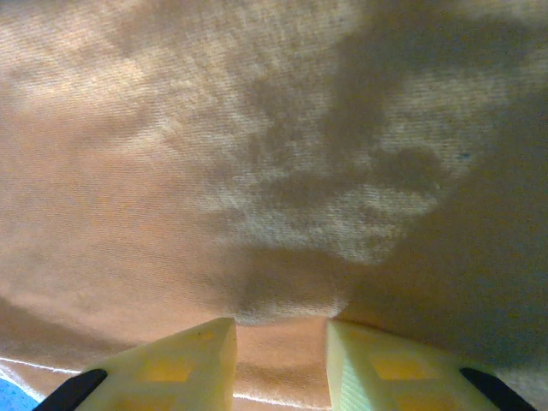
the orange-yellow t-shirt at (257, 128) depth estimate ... 3 inches
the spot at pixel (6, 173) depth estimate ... 4 inches
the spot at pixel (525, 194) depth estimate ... 2 inches
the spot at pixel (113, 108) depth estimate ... 3 inches
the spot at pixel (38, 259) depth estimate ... 5 inches
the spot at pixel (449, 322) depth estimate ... 3 inches
